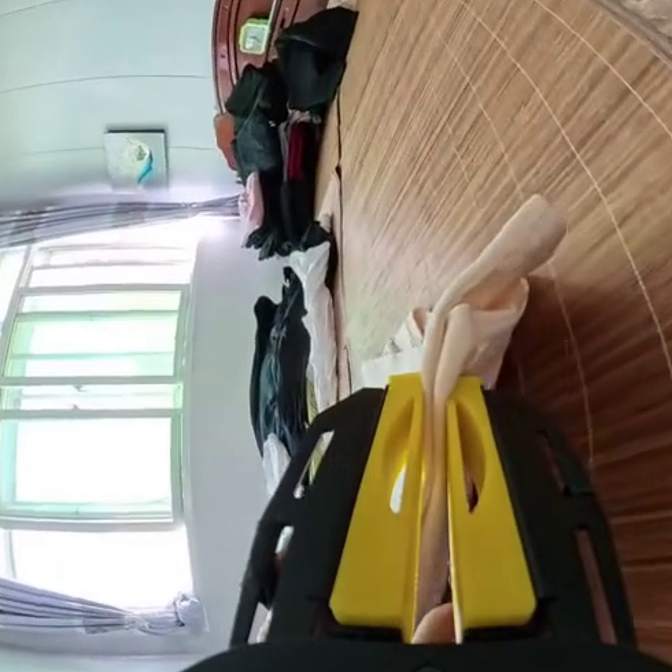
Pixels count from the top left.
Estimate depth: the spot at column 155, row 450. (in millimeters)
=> It's 2345 millimeters away.
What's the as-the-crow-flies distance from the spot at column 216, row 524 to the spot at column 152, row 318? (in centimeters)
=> Roughly 148.1 centimeters.
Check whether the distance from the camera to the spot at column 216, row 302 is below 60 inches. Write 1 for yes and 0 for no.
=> 0
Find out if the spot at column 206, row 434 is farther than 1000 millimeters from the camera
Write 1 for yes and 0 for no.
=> 1
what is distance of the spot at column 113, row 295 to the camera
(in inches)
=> 107.7 inches, roughly.
